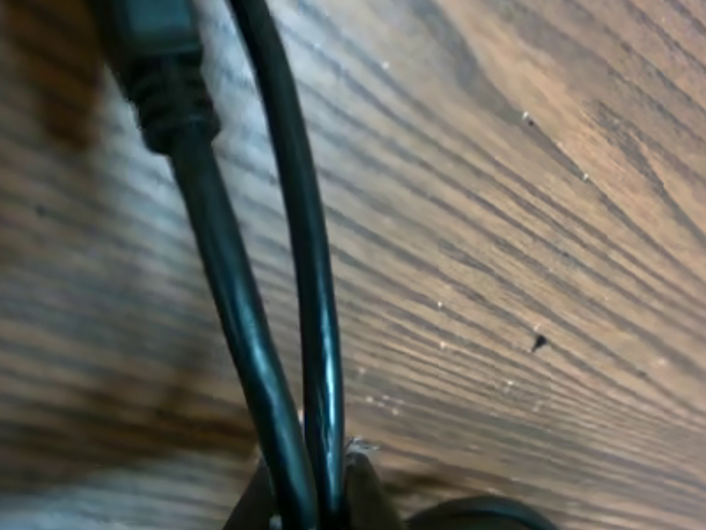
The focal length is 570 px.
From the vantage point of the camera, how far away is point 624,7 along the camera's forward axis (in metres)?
0.12

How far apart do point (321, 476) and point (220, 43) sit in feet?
0.21

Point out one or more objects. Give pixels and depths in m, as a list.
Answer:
- black plug (143,30): 0.067 m

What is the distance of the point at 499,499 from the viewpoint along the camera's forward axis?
141 mm

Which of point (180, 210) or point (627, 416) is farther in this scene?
point (627, 416)

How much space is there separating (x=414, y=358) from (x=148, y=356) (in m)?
0.05

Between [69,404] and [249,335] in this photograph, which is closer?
[249,335]

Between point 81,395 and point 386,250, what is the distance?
5.9 cm

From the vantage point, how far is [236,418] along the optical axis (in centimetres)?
10.2

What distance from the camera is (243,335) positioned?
0.198 feet

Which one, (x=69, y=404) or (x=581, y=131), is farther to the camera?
(x=581, y=131)

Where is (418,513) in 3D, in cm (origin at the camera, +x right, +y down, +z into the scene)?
(1.5, 5.7, 13.1)

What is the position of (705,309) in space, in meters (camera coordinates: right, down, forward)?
(0.102, 0.013, 0.169)

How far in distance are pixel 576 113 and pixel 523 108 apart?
1.5 centimetres

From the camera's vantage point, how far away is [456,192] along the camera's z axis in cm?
11.5

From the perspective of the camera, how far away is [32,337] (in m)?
0.08

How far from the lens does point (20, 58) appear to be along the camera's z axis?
7.4cm

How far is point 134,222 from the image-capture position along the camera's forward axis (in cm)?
8.6
